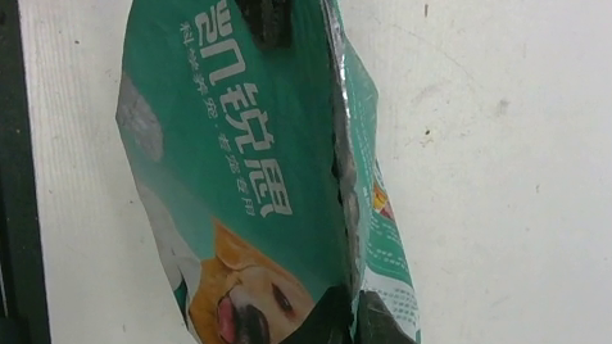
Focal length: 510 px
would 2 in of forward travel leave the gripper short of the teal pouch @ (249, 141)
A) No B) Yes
A)
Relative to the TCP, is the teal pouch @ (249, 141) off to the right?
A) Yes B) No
B)
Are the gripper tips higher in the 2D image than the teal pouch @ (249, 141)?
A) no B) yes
A)
